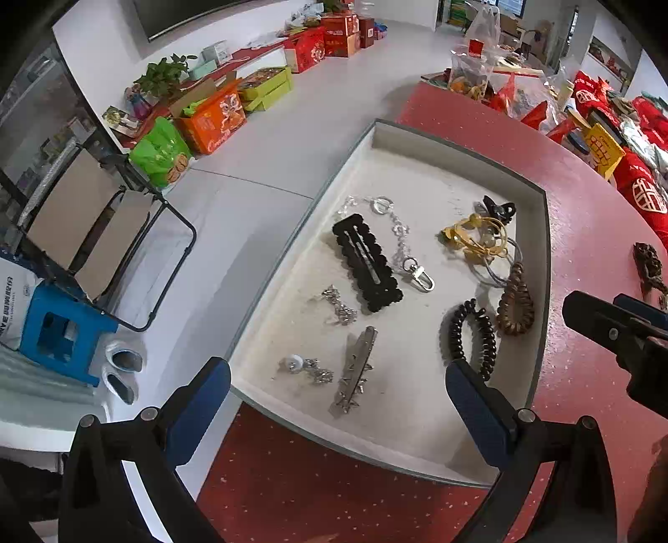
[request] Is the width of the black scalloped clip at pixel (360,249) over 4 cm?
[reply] no
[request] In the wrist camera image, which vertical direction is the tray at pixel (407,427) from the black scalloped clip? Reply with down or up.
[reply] down
